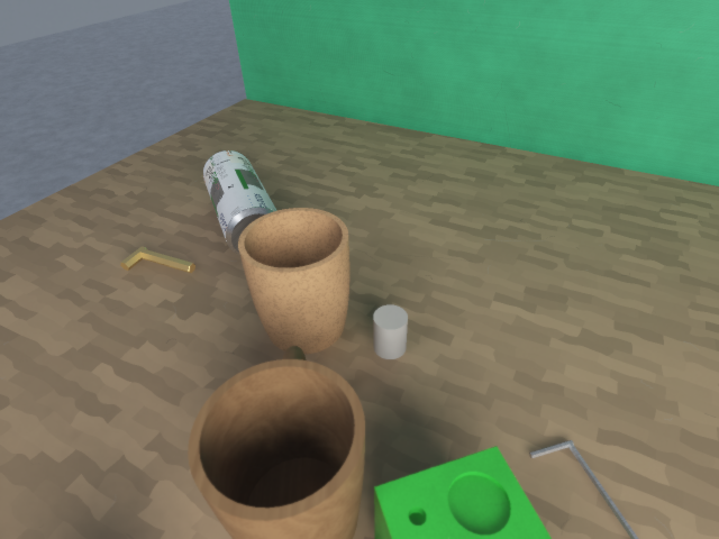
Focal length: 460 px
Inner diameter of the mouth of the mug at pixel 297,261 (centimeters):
7
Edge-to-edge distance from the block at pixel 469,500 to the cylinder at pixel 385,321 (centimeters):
11
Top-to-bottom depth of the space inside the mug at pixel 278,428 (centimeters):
8
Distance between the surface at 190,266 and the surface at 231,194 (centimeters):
7
